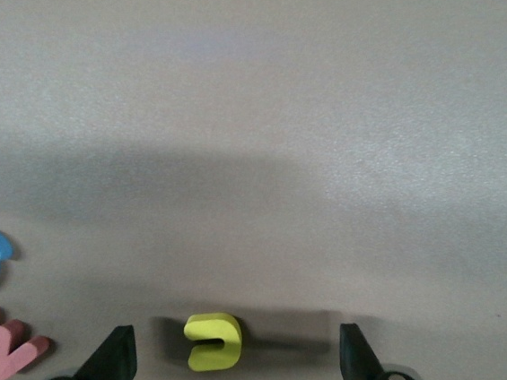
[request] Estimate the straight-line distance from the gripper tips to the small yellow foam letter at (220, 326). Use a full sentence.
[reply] Right now, the small yellow foam letter at (220, 326) is 16 millimetres from the gripper tips.
